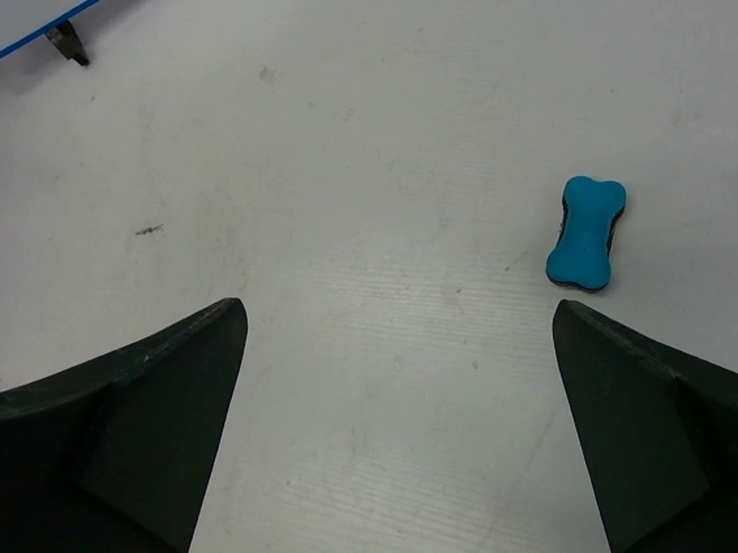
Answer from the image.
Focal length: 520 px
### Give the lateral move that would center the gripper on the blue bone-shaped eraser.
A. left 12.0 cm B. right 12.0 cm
B

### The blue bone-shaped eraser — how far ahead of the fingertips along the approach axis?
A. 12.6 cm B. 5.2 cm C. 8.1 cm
A

